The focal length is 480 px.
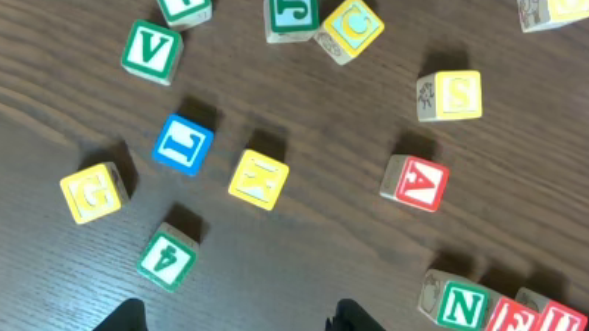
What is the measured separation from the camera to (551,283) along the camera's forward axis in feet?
1.206

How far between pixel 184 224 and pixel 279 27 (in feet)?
0.473

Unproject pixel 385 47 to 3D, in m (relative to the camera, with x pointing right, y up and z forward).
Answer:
(0.061, 0.082, 0.341)

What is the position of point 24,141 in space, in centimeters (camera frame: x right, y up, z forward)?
(-18.2, 1.6, 30.1)

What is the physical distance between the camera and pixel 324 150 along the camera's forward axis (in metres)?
0.336

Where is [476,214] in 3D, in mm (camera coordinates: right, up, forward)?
(127, -34, 356)

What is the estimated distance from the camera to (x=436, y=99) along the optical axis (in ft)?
1.037

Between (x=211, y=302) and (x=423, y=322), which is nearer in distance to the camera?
(x=211, y=302)

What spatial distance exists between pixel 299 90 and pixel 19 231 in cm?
21.3

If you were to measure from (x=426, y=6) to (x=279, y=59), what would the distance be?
0.110 metres

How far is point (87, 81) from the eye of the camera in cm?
30.7

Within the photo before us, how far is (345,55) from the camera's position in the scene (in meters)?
0.313

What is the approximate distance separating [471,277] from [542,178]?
87 millimetres

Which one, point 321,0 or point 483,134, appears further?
point 483,134

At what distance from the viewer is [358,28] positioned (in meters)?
0.306

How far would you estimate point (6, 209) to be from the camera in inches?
11.84

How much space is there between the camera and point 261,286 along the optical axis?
33.2cm

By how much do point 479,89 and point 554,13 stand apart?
70 mm

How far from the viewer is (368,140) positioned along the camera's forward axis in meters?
0.341

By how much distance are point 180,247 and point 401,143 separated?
168 millimetres
